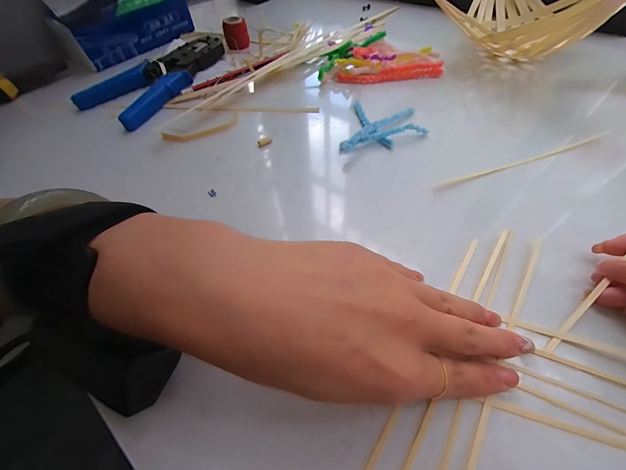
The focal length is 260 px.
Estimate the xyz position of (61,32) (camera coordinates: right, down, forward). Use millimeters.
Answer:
(-364, -292, 382)

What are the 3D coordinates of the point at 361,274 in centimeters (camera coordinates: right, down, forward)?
(2.1, 1.7, 11.2)

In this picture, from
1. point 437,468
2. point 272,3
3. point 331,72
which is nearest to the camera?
point 437,468

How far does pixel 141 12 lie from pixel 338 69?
1.043ft

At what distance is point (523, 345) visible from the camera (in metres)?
0.140

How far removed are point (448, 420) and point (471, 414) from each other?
0.039 feet

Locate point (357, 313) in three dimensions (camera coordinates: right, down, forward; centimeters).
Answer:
(1.7, 3.0, 10.0)

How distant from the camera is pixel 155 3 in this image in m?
0.403

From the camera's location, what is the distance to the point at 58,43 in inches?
15.64

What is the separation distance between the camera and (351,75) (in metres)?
0.318

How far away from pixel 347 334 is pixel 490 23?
48.0 centimetres

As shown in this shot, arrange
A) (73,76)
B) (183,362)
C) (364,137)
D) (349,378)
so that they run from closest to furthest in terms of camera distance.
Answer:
(349,378) → (183,362) → (364,137) → (73,76)

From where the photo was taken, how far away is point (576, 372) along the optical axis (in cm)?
14.0

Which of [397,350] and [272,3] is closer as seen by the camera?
[397,350]

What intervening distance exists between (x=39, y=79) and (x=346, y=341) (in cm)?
55.4

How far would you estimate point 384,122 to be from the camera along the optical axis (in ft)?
0.861

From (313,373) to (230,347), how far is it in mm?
30

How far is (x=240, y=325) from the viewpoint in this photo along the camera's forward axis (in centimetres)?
8.9

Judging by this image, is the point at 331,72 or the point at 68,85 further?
the point at 68,85

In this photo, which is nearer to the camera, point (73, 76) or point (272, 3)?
point (73, 76)

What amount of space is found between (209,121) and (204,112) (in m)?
0.015

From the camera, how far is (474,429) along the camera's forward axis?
0.413 feet

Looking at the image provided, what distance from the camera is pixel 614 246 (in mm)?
162
